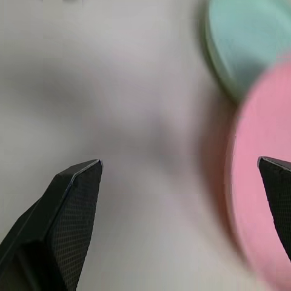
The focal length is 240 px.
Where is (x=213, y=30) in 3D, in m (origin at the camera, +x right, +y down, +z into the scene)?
(0.064, -0.110, 0.225)

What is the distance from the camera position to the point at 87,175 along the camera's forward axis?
0.09 metres

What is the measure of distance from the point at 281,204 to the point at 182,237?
10.1 centimetres

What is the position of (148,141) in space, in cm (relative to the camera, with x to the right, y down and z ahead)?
(0.2, -0.3, 18.3)

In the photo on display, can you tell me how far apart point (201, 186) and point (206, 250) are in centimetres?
4.7

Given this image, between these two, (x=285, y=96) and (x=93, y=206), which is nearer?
(x=93, y=206)

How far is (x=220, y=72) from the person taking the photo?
0.23 meters

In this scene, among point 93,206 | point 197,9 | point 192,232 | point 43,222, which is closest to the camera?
point 43,222

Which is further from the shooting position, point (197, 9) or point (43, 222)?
point (197, 9)

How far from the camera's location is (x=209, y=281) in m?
0.17

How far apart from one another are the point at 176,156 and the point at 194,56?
0.11 meters

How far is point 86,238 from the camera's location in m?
0.08

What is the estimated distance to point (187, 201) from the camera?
0.591ft

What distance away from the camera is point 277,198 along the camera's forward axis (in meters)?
0.09

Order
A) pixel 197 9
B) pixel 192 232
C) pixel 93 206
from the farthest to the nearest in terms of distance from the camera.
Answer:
pixel 197 9 > pixel 192 232 > pixel 93 206

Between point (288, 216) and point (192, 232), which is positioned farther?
point (192, 232)

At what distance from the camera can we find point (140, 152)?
0.18 meters

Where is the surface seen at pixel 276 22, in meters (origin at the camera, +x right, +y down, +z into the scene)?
(0.172, -0.162, 0.305)

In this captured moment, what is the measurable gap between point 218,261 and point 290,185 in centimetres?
12.3

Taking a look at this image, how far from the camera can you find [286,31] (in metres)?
0.31

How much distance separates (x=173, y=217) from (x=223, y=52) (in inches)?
6.70

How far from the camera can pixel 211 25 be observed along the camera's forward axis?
22.4cm

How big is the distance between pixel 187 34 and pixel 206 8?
2.18 inches
